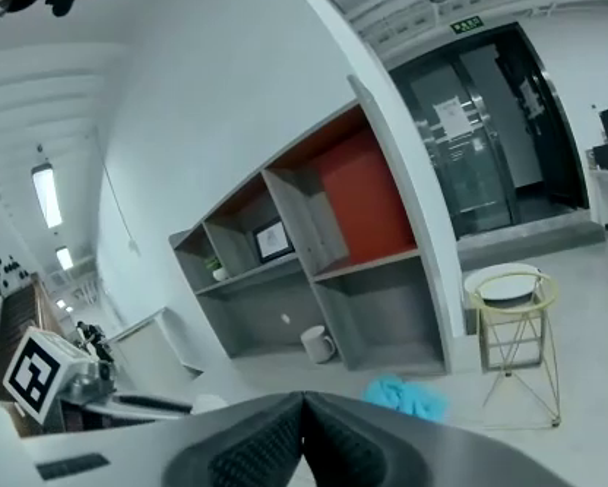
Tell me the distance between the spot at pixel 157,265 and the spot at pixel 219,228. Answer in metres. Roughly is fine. approx 1.03 metres
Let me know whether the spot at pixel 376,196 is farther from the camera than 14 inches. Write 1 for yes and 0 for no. 1
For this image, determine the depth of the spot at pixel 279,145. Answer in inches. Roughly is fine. The camera is 25 inches from the spot at pixel 279,145.
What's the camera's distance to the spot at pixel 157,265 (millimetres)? Approximately 1403 millimetres.
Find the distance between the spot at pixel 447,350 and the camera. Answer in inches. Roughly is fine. About 15 inches.
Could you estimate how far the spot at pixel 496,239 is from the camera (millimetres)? 2266 millimetres.
